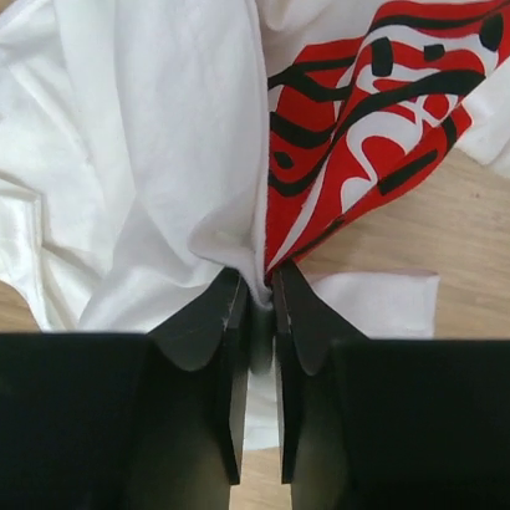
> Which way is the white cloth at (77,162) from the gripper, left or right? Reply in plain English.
To line up with the white cloth at (77,162), the gripper must shift left.
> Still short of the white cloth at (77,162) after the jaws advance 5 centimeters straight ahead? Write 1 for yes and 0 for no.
1
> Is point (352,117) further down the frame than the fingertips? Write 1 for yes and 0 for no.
0.
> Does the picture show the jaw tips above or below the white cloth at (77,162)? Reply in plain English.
In the picture, the jaw tips are below the white cloth at (77,162).
